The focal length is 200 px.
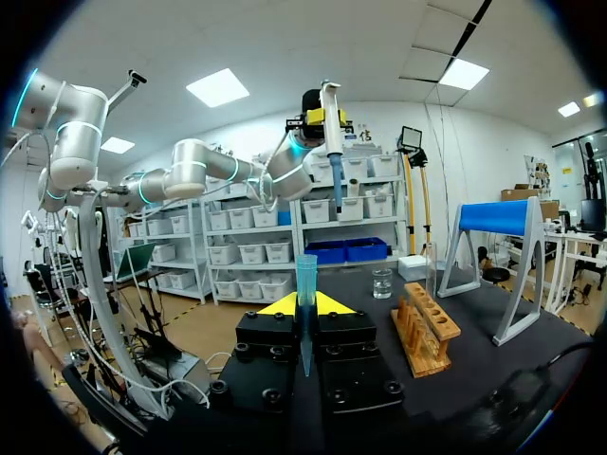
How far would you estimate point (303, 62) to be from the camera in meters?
1.620

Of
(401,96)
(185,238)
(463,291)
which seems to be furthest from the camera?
(185,238)

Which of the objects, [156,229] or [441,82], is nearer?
[441,82]

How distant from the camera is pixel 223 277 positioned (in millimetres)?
2542

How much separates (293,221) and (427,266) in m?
1.827

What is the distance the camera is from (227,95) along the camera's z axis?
1.963 metres

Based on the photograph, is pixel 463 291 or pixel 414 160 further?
pixel 414 160

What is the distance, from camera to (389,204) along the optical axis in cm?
193.9

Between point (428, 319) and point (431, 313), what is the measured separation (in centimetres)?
1.6

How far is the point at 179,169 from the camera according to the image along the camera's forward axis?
20.00 inches

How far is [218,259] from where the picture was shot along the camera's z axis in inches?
87.81

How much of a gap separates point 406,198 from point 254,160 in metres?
1.709

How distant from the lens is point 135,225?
2.585m

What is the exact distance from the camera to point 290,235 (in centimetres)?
261.3

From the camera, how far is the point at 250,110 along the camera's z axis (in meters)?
2.501

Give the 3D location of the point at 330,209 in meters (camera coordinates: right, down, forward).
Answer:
(0.250, -0.142, 2.160)

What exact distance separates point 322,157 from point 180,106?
6.807 ft

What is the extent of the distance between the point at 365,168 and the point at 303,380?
202.5cm

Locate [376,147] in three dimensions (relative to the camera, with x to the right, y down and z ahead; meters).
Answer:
(0.916, -0.999, 2.438)

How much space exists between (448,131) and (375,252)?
227.5cm

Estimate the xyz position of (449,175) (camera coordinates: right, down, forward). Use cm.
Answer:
(203.8, -66.6, 230.2)

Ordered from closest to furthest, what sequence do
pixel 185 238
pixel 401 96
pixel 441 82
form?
pixel 441 82
pixel 401 96
pixel 185 238
